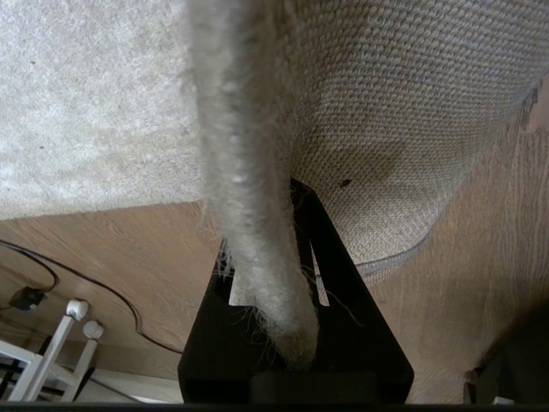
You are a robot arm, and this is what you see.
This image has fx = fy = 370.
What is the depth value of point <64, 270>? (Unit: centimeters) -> 79.4 cm
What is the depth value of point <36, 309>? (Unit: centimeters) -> 109.1 cm
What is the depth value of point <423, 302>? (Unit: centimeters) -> 62.5 cm
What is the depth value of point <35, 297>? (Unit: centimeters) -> 93.2 cm
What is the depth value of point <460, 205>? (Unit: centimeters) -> 43.7 cm
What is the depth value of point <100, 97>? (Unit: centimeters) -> 37.2 cm
